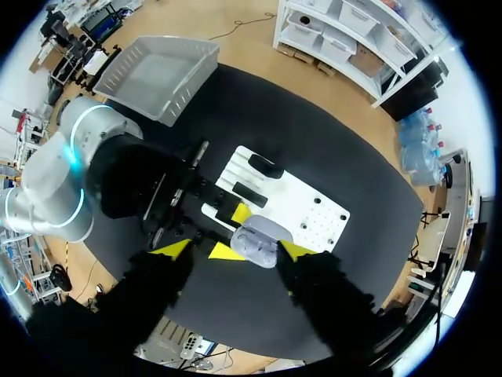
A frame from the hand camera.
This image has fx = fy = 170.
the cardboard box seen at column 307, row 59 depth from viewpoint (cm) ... 112.6
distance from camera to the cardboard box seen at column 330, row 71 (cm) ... 110.3
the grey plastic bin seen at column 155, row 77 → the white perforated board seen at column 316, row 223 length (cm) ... 57.1
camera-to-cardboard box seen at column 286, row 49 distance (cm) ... 115.8
